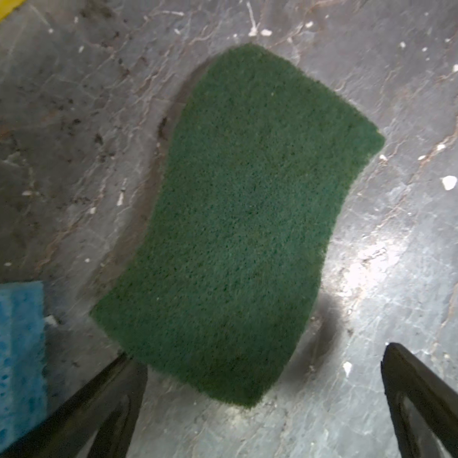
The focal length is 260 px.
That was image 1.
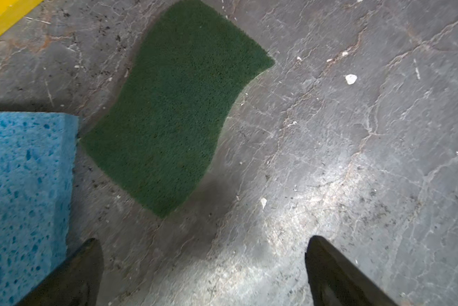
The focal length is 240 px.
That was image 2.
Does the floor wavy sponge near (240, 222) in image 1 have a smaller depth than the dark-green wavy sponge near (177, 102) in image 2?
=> Yep.
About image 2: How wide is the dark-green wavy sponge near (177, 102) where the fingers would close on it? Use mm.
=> About 63 millimeters.
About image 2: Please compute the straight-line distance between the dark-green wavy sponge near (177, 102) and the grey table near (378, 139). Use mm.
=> About 133 millimeters.
